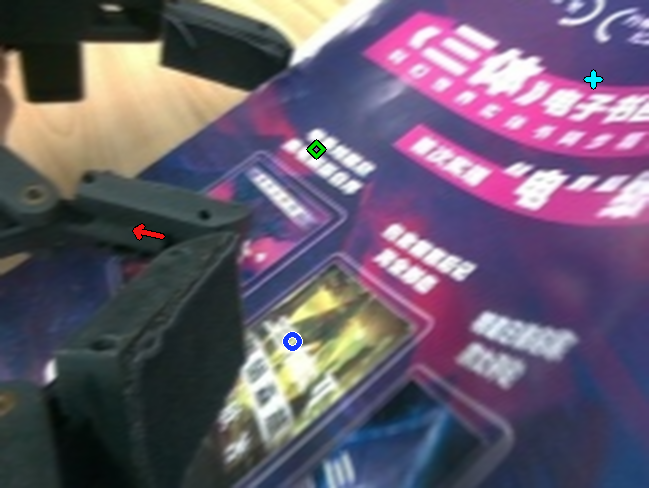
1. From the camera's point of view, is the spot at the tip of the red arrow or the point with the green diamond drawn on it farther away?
The point with the green diamond drawn on it.
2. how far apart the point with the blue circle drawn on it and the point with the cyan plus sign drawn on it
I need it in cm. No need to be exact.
10 centimetres.
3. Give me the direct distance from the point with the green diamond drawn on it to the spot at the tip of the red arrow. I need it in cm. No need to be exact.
5 centimetres.
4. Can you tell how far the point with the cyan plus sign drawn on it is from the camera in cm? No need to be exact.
15 centimetres.
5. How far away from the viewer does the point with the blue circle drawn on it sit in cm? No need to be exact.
14 centimetres.
